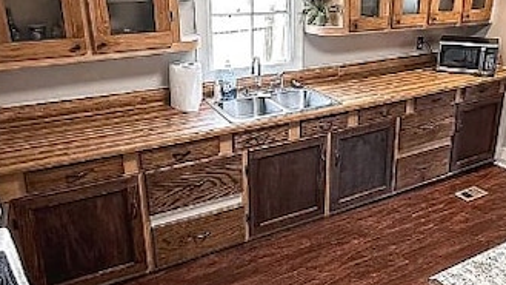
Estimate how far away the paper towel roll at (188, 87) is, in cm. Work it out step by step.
Opposite edges: (185, 61), (185, 112)
Actual size ≈ 31.5 cm
Size in the image = 112 - 61 = 51 px
Focal length ≈ 470 px
Distance = focal length * actual size / size in the image = 470 * 31.5 / 51 = 290.3 cm
